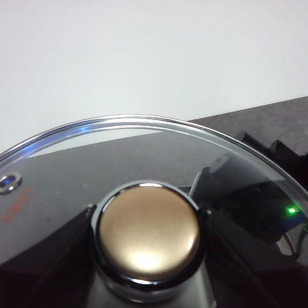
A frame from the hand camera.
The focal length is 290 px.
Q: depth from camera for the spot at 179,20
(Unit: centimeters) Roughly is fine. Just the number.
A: 77
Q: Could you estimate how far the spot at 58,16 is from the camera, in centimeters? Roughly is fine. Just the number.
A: 67
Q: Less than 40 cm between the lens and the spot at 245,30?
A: no
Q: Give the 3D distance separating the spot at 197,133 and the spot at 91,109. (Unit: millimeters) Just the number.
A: 678
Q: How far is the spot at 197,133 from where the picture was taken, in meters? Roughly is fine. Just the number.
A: 0.21
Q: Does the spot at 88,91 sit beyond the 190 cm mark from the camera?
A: no
